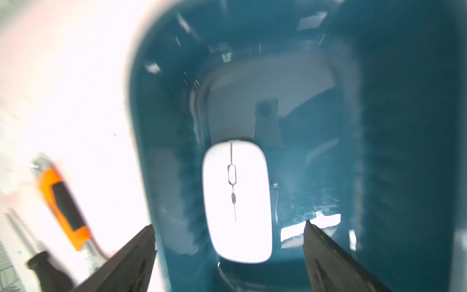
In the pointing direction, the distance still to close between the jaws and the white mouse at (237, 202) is 40 millimetres.
